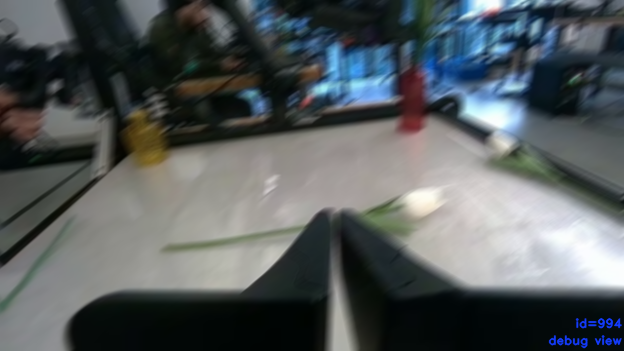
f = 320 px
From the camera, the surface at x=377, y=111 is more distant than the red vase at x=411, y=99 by 123 millimeters.
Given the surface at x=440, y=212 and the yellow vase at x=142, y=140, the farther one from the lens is the yellow vase at x=142, y=140.
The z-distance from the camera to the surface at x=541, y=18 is 3423 millimeters.
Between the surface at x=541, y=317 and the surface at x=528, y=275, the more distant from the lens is the surface at x=528, y=275.
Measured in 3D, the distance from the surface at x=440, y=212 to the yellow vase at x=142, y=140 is 552 millimeters.
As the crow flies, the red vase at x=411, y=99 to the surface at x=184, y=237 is 496 millimeters.
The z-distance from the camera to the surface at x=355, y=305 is 82 millimeters.
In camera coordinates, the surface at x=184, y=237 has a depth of 396 millimeters.
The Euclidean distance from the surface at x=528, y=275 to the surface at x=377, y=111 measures 539 millimeters.
